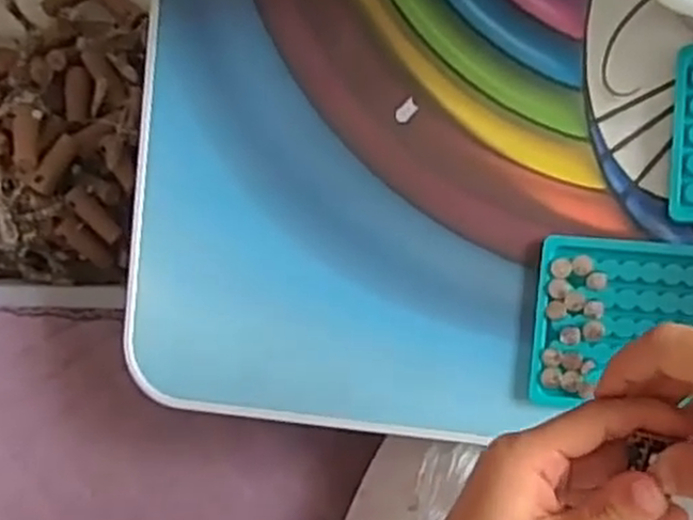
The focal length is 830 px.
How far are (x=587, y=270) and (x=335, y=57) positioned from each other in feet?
0.64

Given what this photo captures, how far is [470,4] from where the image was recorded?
48.9cm

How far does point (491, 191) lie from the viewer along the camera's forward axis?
0.48 meters

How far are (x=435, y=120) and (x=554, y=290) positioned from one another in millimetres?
123

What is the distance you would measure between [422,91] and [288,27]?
89 mm

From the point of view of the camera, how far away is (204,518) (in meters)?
0.57

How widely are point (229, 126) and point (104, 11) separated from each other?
0.969ft

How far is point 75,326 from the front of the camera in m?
0.65

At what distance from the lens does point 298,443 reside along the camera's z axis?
22.21 inches

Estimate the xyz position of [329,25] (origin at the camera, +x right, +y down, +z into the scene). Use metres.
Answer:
(-0.008, -0.137, 0.506)

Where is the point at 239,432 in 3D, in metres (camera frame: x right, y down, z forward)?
(-0.072, 0.120, 0.568)

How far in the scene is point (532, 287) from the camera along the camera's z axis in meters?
0.46

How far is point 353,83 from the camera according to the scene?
0.50 metres

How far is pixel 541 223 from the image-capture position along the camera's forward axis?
0.47 meters

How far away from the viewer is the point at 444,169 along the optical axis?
1.601 ft

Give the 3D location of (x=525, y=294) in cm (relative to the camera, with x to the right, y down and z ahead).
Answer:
(10.3, 2.0, 46.4)
